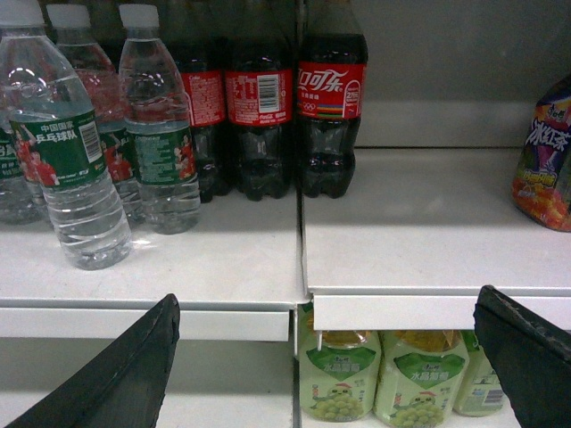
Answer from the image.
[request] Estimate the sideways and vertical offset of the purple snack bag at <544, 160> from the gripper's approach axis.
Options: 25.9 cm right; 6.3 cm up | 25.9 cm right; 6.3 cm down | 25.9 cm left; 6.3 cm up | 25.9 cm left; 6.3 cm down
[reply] 25.9 cm right; 6.3 cm down
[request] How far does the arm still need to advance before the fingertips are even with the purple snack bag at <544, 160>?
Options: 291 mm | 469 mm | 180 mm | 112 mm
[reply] 291 mm
